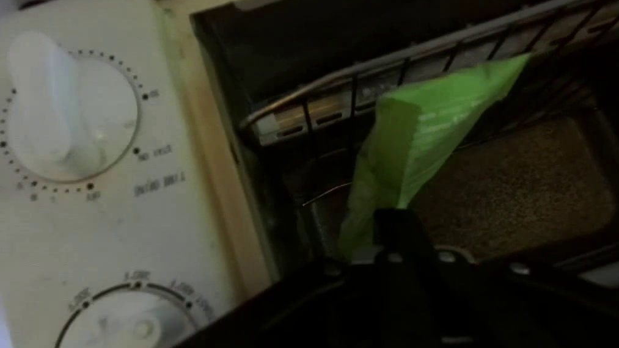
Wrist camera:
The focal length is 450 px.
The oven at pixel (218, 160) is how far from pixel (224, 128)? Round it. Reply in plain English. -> Estimated: 1 centimetre.
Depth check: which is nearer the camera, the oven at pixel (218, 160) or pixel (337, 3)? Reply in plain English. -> I'd say the oven at pixel (218, 160).
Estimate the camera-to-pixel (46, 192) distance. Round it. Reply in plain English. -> About 13 centimetres from the camera.
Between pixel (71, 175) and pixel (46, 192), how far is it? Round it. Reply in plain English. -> That's roughly 1 centimetre.
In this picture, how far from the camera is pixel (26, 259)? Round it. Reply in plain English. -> About 13 centimetres from the camera.
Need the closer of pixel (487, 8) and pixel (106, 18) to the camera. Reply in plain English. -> Pixel (106, 18) is nearer the lens.
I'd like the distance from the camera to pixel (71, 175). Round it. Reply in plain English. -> Approximately 13 centimetres.
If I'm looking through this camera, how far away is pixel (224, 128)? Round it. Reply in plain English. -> Roughly 14 centimetres from the viewpoint.
